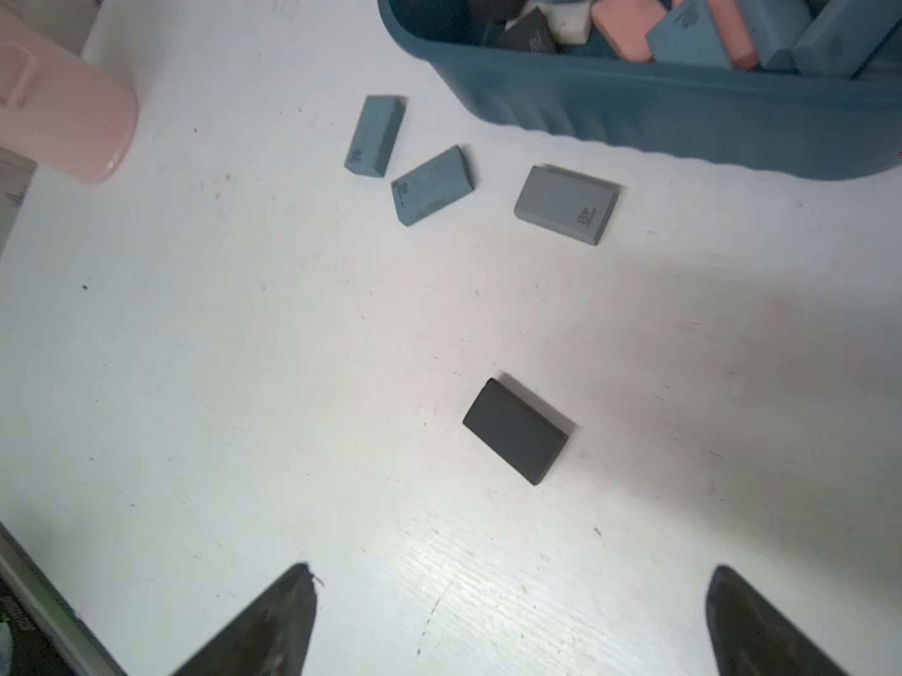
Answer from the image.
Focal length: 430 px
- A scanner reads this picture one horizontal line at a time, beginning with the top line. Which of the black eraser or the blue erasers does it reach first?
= the blue erasers
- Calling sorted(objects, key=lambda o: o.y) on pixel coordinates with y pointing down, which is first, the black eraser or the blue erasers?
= the blue erasers
